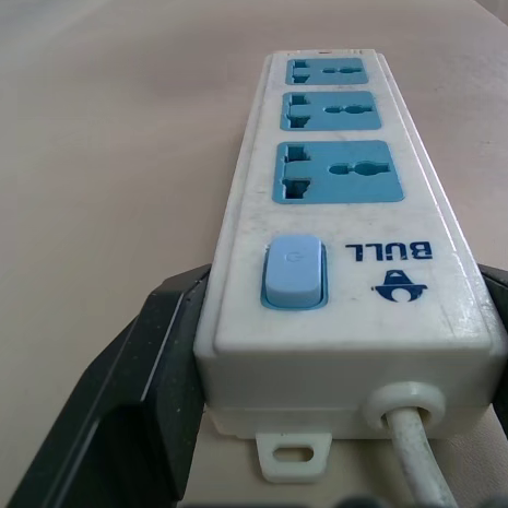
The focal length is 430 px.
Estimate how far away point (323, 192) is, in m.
0.111
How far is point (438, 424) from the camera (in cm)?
8.6
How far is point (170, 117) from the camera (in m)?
0.231
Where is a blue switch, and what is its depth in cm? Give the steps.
Location: (293, 278)
Edge pixels: (264, 272), (323, 272)
Span in pixels = 323 - 264 = 59 px
Actual span ~ 1.2 cm
Distance = focal length * actual span / span in pixels = 430 * 1.2 / 59 = 8.7 cm
